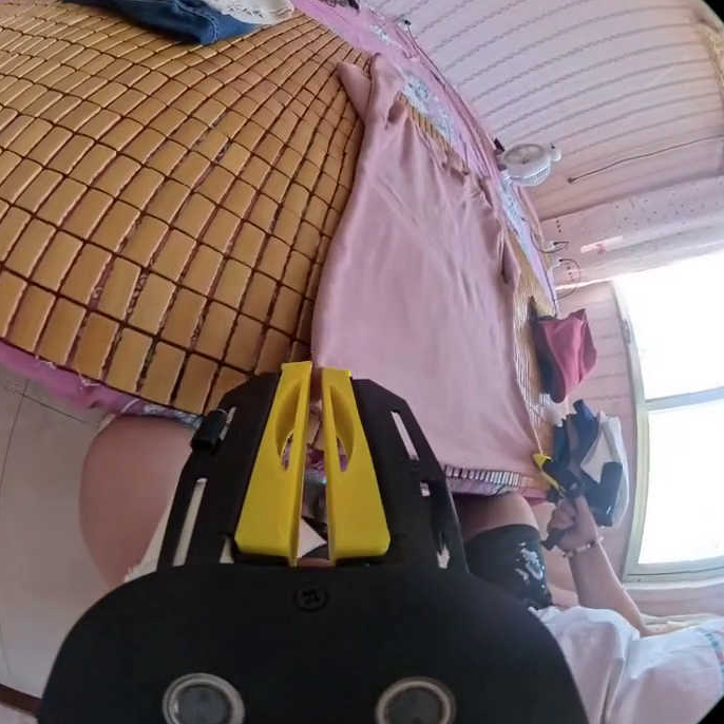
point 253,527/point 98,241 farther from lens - point 98,241
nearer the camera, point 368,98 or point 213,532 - point 213,532
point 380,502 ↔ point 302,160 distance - 0.390 metres
